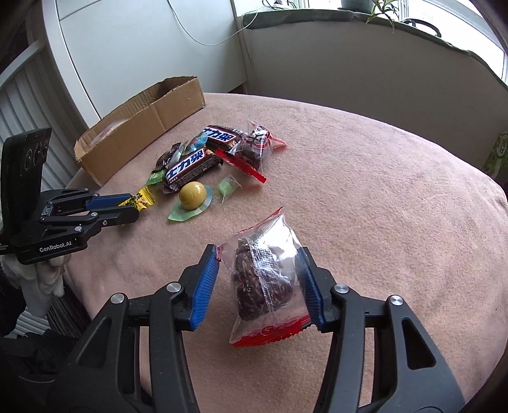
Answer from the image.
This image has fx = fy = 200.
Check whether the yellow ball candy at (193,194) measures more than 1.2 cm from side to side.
yes
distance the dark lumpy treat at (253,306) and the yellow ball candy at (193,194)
~12.2 cm
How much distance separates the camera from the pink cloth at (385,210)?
~15.3 cm
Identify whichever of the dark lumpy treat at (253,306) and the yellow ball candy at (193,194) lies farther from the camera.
the yellow ball candy
